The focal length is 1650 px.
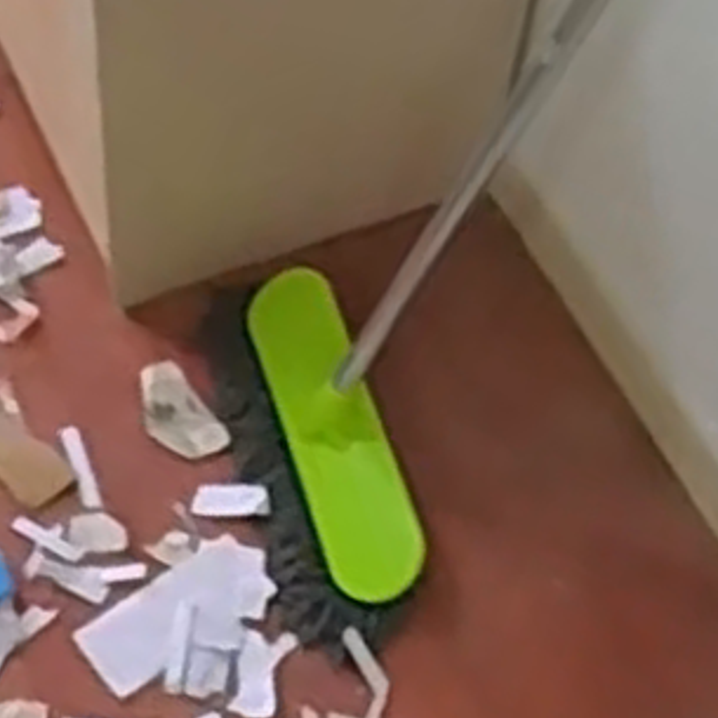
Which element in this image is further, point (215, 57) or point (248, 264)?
point (248, 264)

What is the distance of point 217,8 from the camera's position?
146.0 centimetres

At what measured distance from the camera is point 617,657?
1.554 meters

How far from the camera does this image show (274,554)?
1.602 meters

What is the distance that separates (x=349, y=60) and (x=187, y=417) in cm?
40.3

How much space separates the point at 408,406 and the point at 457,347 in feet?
0.338

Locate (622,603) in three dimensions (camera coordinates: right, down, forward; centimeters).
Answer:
(24.2, 22.5, 156.2)

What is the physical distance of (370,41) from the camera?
62.68 inches

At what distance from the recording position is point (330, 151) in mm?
1698

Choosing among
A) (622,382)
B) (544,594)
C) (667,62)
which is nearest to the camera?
(667,62)

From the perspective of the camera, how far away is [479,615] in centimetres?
156.0

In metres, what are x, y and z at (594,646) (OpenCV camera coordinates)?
(0.215, 0.263, 1.555)

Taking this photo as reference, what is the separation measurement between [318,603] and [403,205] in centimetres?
45.2

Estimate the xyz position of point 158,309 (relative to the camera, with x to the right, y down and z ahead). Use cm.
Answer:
(-21.4, -5.3, 175.3)

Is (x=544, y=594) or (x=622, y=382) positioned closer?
(x=544, y=594)

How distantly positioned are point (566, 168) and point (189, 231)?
0.424 meters

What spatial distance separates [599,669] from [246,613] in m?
0.330

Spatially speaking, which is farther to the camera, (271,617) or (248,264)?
(248,264)

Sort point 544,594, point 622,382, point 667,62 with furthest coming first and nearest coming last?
point 622,382 → point 544,594 → point 667,62

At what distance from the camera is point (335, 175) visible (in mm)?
1725

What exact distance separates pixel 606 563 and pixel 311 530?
0.279 meters

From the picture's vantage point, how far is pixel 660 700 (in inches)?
60.78

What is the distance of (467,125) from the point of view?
1.721m
